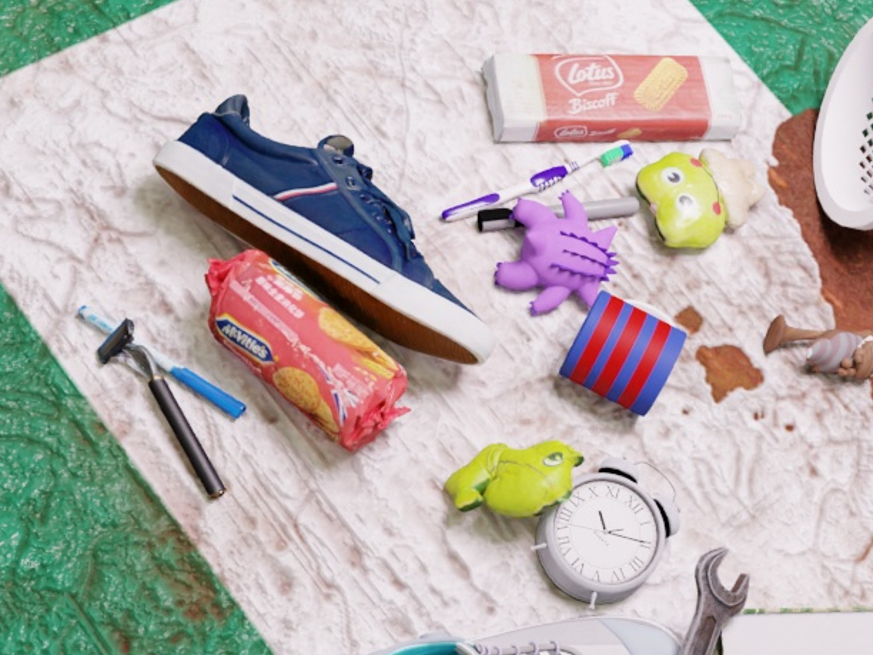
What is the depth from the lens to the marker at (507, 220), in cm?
110.0
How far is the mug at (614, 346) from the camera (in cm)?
104.1
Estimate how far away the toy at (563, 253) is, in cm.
106.0
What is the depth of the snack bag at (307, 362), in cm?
95.9
